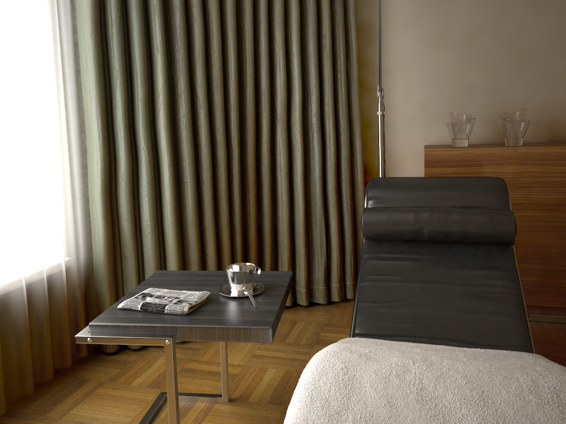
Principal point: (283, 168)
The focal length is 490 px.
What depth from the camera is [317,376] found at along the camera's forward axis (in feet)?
3.45

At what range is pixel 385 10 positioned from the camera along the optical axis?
9.78 ft

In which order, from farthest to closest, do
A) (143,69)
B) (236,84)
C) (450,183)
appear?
1. (236,84)
2. (143,69)
3. (450,183)

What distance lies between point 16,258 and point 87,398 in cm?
62

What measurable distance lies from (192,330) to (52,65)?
4.53 feet

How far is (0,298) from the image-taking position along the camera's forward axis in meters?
1.83

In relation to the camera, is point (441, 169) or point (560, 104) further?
point (560, 104)

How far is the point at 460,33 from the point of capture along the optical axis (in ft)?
9.43

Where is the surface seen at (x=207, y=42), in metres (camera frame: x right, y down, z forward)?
(-0.38, -0.63, 2.44)

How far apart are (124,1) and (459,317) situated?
6.37 ft

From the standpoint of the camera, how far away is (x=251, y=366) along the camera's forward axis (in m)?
2.14

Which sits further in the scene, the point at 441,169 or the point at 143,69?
the point at 441,169

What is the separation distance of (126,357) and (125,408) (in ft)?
1.43

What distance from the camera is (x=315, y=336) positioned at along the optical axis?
2417mm

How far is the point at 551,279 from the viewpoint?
246 cm

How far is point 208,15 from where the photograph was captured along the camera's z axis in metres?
2.41

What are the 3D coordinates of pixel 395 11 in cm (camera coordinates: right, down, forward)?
(68, -95, 296)

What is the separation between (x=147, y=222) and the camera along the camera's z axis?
2.29m

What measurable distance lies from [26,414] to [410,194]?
67.6 inches

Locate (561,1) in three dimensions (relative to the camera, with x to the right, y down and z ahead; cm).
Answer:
(155, -92, 271)

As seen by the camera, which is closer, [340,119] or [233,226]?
[233,226]

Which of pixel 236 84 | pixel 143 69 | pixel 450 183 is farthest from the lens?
pixel 236 84

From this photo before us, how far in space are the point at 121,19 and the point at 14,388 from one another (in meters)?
1.58
